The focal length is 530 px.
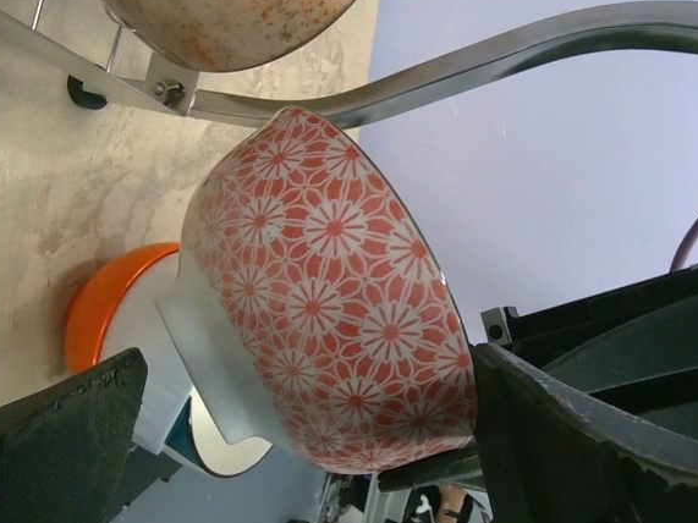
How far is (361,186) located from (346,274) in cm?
2.0

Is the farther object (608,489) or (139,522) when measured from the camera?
(139,522)

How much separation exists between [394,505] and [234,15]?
1.378 meters

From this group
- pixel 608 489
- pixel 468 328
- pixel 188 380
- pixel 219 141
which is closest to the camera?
pixel 608 489

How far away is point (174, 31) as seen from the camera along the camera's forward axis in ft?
0.583

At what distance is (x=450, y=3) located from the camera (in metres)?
0.604

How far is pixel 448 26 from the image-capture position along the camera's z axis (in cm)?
61.2

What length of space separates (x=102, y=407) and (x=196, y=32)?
0.124 meters

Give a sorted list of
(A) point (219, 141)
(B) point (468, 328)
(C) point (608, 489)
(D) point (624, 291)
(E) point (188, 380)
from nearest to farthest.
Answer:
(C) point (608, 489), (D) point (624, 291), (E) point (188, 380), (A) point (219, 141), (B) point (468, 328)

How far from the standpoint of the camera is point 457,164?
65.6 centimetres

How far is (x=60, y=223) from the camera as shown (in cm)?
28.0

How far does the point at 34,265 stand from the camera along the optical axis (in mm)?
273

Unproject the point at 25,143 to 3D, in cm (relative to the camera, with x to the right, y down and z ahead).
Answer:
(-15.7, -5.7, 24.9)

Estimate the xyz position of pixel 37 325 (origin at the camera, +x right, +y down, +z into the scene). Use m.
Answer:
(-0.172, 0.035, 0.284)

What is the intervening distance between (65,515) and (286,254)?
0.224 ft

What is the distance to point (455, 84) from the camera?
0.684 ft

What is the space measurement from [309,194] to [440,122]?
56.6 cm

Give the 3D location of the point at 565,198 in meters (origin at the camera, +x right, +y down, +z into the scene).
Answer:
(0.254, -0.074, 0.621)

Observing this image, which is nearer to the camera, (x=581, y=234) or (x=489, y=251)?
(x=581, y=234)

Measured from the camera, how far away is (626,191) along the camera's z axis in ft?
1.948

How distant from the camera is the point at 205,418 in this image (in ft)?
0.832

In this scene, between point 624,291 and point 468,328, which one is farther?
point 468,328

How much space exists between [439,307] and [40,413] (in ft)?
0.266
